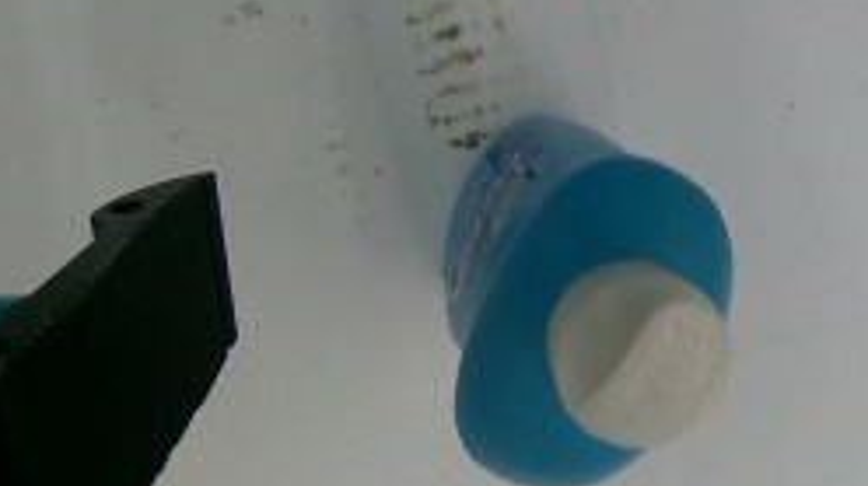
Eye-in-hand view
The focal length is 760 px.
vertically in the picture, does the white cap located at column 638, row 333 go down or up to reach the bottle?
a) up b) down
a) up
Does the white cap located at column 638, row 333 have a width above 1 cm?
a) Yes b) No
a) Yes
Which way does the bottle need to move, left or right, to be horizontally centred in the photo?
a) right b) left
b) left
